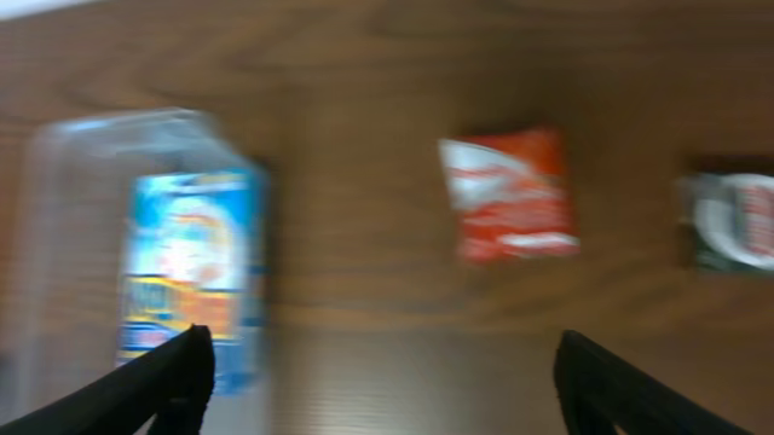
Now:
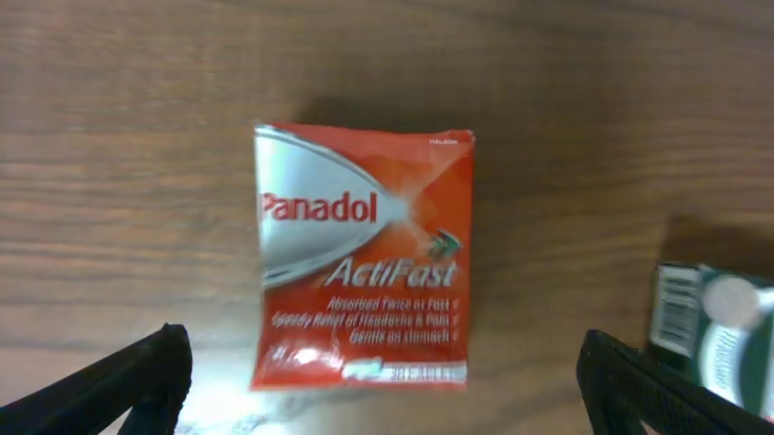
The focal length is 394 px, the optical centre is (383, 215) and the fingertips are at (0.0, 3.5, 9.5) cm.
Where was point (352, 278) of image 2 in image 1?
[506, 200]
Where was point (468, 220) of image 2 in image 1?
[562, 167]
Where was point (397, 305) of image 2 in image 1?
[531, 210]
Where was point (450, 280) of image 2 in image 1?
[557, 196]
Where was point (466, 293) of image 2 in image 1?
[565, 200]
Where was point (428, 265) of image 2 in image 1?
[544, 190]
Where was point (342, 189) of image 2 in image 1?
[492, 162]
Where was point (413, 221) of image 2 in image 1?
[531, 172]
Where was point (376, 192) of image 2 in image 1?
[509, 161]
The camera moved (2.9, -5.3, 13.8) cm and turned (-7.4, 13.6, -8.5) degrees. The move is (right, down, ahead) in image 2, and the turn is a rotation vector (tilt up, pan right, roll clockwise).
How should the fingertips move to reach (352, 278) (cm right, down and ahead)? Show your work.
Same point in image 1: (506, 200)
Lens distortion: small
With the camera's turn undone = (506, 200) rotated by (7.4, -13.6, 8.5) degrees = (414, 161)
Disparity in y = 161 − 278 = -117 px
Pixels from centre = 161 − 215 = -54 px
Depth = (focal length × move down − pixels from centre × move ahead) / disparity = (394 × (-5.3) − (-54) × 13.8) / (-117) = (-2088.2 − (-745.2)) / (-117) = -1343 / (-117) = 11.5 cm
Right of the camera = (x − centre x) × depth / focal length = (352 − 383) × 11.5 / 394 = -0.9 cm
Down from the camera = (y − centre y) × depth / focal length = (278 − 215) × 11.5 / 394 = 1.8 cm
From the fingertips = (right, down, depth) − fingertips = (-0.9, 1.8, 11.5) − (0.0, 3.5, 9.5) = (-0.9, -1.7, 2.0) cm
Between the fingers? no
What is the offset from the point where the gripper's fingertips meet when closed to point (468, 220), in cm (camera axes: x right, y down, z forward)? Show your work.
Same point in image 1: (562, 167)
Lens distortion: small
With the camera's turn undone = (562, 167) rotated by (7.4, -13.6, 8.5) degrees = (469, 139)
Disparity in y = 139 − 220 = -81 px
Pixels from centre = 139 − 215 = -76 px
Depth = (focal length × move down − pixels from centre × move ahead) / disparity = (394 × (-5.3) − (-76) × 13.8) / (-81) = (-2088.2 − (-1048.8)) / (-81) = -1039.4 / (-81) = 12.8 cm
Right of the camera = (x − centre x) × depth / focal length = (468 − 383) × 12.8 / 394 = 2.8 cm
Down from the camera = (y − centre y) × depth / focal length = (220 − 215) × 12.8 / 394 = 0.2 cm
From the fingertips = (right, down, depth) − fingertips = (2.8, 0.2, 12.8) − (0.0, 3.5, 9.5) = (2.8, -3.3, 3.3) cm
Between the fingers? no
